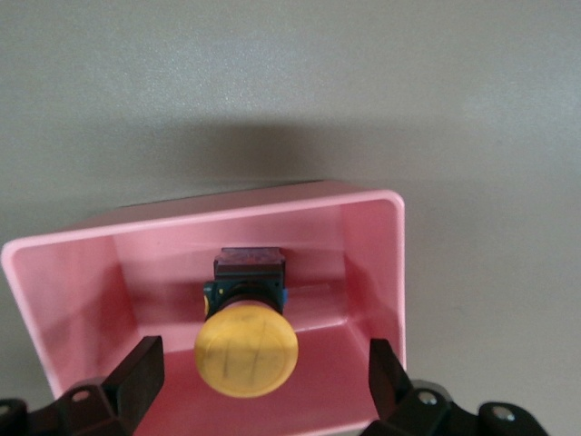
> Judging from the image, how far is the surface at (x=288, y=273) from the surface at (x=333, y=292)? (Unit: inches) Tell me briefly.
Around 1.2 inches, point to point.
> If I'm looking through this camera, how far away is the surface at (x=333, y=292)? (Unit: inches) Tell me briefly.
That's 8.5 inches.
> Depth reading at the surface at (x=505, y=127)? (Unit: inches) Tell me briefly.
Looks like 8.0 inches.
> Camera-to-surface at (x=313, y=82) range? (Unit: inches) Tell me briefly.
I'd say 7.2 inches.
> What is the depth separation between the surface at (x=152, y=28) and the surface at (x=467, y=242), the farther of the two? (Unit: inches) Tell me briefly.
Close to 2.1 inches.
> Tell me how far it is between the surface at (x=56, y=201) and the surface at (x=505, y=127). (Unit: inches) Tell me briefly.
Best guess: 9.9 inches.
